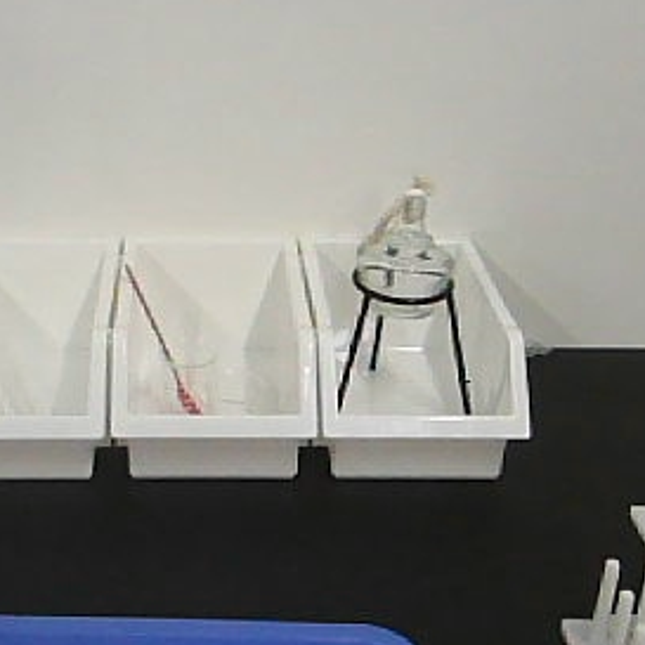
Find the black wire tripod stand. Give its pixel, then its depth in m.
(367, 298), 1.041 m
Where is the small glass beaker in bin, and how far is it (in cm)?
(190, 386), 99.2 cm
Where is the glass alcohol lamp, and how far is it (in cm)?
(405, 287), 94.8 cm
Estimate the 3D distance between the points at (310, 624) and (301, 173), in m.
0.434
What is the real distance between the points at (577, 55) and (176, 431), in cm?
47.0
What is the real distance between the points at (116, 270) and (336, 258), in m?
0.197
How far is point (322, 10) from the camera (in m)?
0.963
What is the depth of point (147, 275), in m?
1.042
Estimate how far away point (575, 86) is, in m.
0.991
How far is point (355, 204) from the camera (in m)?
1.032
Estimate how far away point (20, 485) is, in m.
0.897
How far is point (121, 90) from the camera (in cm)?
99.1
